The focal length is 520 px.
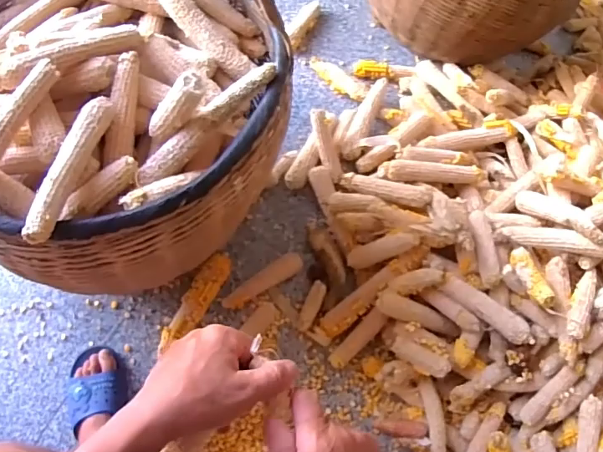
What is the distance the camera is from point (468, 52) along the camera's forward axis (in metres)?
1.112

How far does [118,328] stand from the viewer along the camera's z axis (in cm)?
87.7

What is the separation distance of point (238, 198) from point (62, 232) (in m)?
0.218

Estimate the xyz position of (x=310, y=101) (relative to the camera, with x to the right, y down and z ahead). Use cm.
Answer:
(1.3, -27.9, 113.6)

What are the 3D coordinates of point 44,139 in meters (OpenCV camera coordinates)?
(-0.291, -0.105, 0.522)

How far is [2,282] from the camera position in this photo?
2.817 ft

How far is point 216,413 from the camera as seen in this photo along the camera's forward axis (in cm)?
34.1

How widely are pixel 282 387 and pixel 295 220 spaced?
62.8cm

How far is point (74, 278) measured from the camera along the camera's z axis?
57.1 centimetres

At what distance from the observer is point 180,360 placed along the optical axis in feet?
1.198

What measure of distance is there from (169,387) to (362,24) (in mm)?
1151

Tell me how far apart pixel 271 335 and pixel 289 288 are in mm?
99

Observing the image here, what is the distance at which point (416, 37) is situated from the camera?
111.6 centimetres

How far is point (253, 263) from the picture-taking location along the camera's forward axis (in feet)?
3.139

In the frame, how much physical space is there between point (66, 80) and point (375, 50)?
85.3 cm

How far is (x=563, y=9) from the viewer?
3.131 feet

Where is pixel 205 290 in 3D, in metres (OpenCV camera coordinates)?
(-0.168, 0.107, 0.885)
